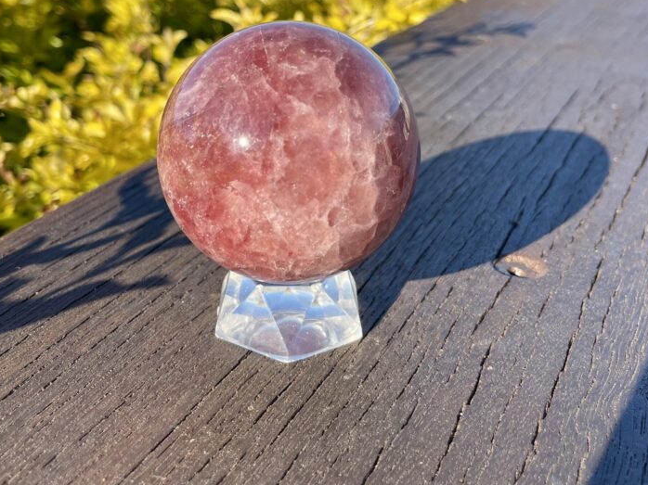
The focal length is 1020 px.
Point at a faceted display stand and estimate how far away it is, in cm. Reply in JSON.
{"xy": [290, 315], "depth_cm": 27.1}
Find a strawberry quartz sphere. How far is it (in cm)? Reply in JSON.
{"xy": [288, 151], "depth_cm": 23.9}
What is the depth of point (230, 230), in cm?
24.7
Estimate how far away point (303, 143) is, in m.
0.24
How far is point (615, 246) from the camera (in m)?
0.30
